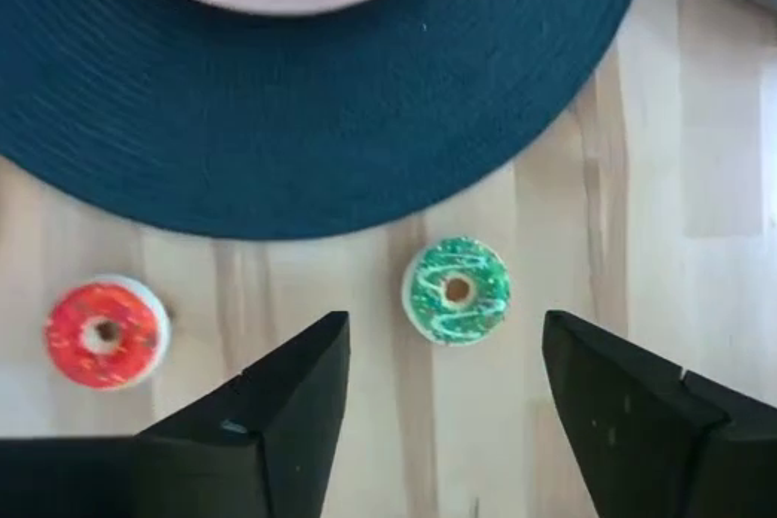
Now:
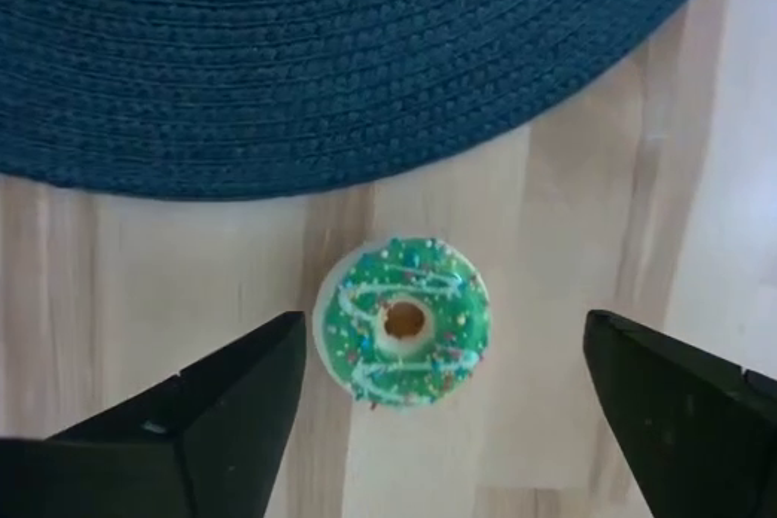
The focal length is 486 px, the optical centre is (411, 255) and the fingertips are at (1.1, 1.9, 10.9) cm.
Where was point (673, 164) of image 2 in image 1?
[609, 171]
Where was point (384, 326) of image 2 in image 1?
[446, 293]
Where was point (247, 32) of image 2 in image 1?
[340, 137]
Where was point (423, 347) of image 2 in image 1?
[471, 301]
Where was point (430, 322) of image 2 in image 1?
[472, 286]
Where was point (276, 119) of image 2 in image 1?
[361, 183]
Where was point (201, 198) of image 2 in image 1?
[325, 235]
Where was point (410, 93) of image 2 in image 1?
[436, 155]
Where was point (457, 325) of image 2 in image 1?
[489, 284]
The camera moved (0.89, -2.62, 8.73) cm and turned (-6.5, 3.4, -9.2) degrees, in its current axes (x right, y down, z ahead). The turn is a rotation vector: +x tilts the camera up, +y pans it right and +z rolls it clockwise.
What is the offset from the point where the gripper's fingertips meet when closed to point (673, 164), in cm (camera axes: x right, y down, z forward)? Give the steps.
Same point in image 1: (609, 171)
Lens distortion: small
Without the rotation = (609, 171) rotated by (6.5, -3.4, 9.2) degrees = (595, 147)
Shift in x = 595 - 673 = -78 px
Pixels from centre = 595 - 411 = 184 px
Depth = (focal length × move right - pixels from centre × move ahead) / shift = (486 × 0.89 - 184 × 8.73) / (-78) = (432.54 - 1606.32) / (-78) = -1173.78 / (-78) = 15.0 cm
Right of the camera = (x - centre x) × depth / focal length = (673 - 411) × 15.0 / 486 = 8.1 cm
Down from the camera = (y - centre y) × depth / focal length = (164 - 255) × 15.0 / 486 = -2.8 cm
Offset = (right, down, depth) - fingertips = (8.1, -2.8, 15.0) - (1.1, 1.9, 10.9) = (7.0, -4.7, 4.1) cm
If I closed now, would that point be between the fingertips? no
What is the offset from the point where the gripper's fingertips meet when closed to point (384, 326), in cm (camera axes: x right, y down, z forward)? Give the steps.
Same point in image 1: (446, 293)
Lens distortion: small
Without the rotation = (446, 293) rotated by (6.5, -3.4, 9.2) degrees = (415, 241)
Shift in y = 241 - 326 = -85 px
Pixels from centre = 241 - 255 = -14 px
Depth = (focal length × move down - pixels from centre × move ahead) / shift = (486 × (-2.62) - (-14) × 8.73) / (-85) = (-1273.32 - (-122.22)) / (-85) = -1151.1 / (-85) = 13.5 cm
Right of the camera = (x - centre x) × depth / focal length = (384 - 411) × 13.5 / 486 = -0.8 cm
Down from the camera = (y - centre y) × depth / focal length = (326 - 255) × 13.5 / 486 = 2.0 cm
Offset = (right, down, depth) - fingertips = (-0.8, 2.0, 13.5) - (1.1, 1.9, 10.9) = (-1.9, 0.1, 2.6) cm
If I closed now, would that point be between the fingertips? no
